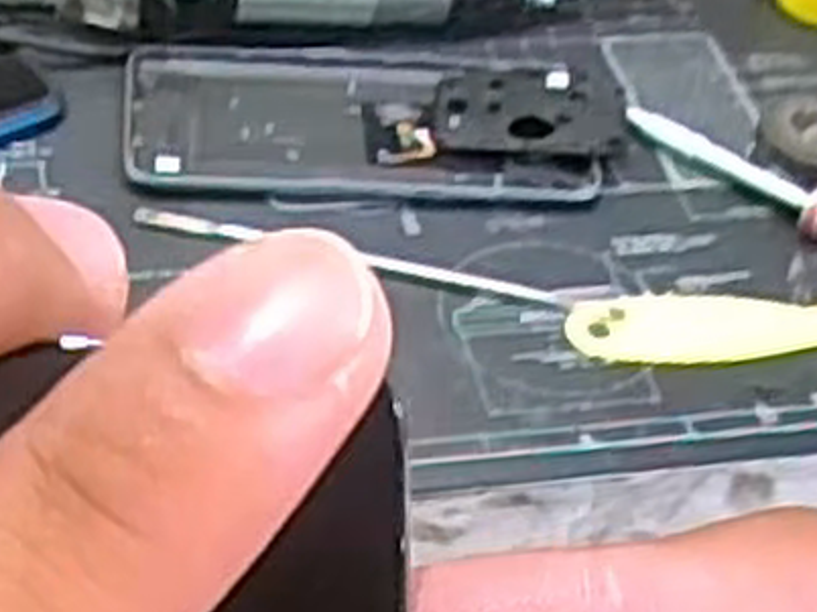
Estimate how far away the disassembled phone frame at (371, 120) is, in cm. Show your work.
Opposite edges: (122, 119), (623, 139)
True size ≈ 17.5 cm
Apparent size = √((623 - 122)² + (139 - 119)²) = 501 px
Focal length ≈ 1570 px
Distance from the camera = focal length × true size / apparent size = 1570 × 17.5 / 501 = 54.8 cm
